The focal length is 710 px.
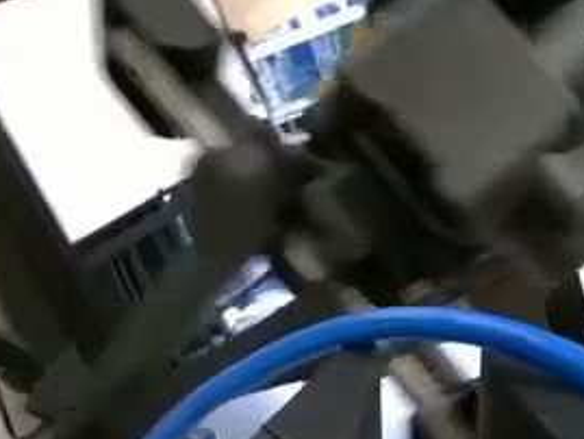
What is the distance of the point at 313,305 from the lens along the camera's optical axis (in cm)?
17.6

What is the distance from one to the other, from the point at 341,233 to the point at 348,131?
0.026m

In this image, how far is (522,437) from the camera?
0.080m

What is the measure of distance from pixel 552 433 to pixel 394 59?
89 mm

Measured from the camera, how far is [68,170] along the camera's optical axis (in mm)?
2747

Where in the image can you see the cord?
[530,359]

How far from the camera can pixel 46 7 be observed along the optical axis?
2.734 m

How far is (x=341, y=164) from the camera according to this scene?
0.182 m

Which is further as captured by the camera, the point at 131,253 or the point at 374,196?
the point at 131,253

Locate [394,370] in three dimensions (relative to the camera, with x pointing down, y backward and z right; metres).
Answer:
(0.043, -0.199, 0.030)

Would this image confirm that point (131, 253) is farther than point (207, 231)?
Yes

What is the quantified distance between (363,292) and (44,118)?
270.8cm

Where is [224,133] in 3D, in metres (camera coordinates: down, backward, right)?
(-0.023, -0.196, -0.018)

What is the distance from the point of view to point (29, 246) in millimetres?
635

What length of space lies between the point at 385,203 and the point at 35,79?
272.6cm

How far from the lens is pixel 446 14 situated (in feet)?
0.464

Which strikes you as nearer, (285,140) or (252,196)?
(252,196)

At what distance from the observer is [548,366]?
84mm
